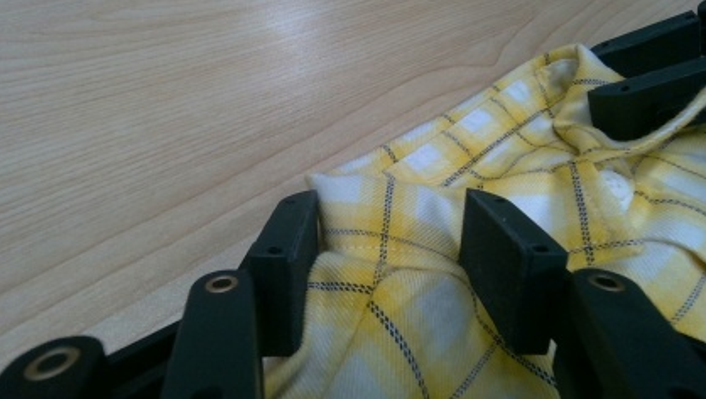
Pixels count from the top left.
1. how far away is the spot at 293,186 from the camera in this shot
12.3 centimetres
2. What distance is the shirt at pixel 392,308 from the camera at?
8.4 centimetres
3. Say how much deeper the spot at 505,24 sits than the spot at 237,325.
14.0 centimetres
4. Find the distance between the spot at 674,191 and the camera.
11.0 centimetres
5. How far is the spot at 391,247 from where the picture was taken?
9.6 centimetres
6. I need the actual distance from the spot at 642,249 to the shirt at pixel 392,308, not the on-screen one.
6.7 centimetres
